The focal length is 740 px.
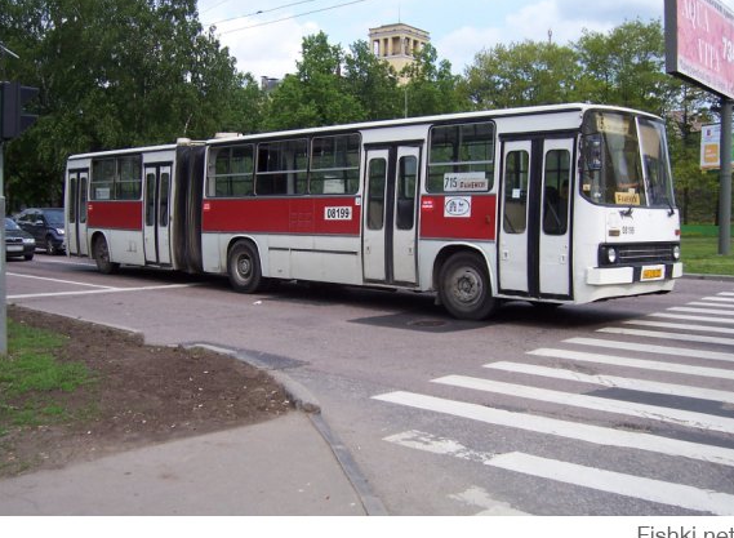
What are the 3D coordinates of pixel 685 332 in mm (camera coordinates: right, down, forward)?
(4667, 926, 10861)

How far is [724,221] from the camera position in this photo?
84.3 feet

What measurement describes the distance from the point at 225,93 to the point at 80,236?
71.3 ft

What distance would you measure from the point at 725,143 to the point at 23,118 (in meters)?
23.4

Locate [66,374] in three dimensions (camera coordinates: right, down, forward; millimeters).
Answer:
(-2963, 1043, 7303)

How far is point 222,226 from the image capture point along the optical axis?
16422 millimetres

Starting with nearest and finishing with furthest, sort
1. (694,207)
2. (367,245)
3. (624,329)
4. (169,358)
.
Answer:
(169,358), (624,329), (367,245), (694,207)

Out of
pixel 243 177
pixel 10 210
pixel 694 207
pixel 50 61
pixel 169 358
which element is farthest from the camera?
pixel 694 207

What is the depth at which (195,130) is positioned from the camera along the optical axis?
133 feet

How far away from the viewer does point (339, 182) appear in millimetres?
13848

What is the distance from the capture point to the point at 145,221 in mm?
18623

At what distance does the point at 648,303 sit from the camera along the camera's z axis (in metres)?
14.2

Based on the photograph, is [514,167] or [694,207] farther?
[694,207]

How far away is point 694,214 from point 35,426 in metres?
73.7

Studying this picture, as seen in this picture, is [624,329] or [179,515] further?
[624,329]

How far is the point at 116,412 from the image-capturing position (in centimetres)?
627

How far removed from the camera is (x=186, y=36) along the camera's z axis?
129ft

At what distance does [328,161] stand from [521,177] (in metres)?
4.34

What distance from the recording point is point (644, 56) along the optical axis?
49021mm

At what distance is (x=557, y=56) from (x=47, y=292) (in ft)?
151

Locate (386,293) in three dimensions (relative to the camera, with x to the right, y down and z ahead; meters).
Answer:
(0.42, 0.53, 16.06)

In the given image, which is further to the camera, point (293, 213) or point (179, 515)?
point (293, 213)

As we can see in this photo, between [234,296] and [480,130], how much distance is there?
6.71 metres
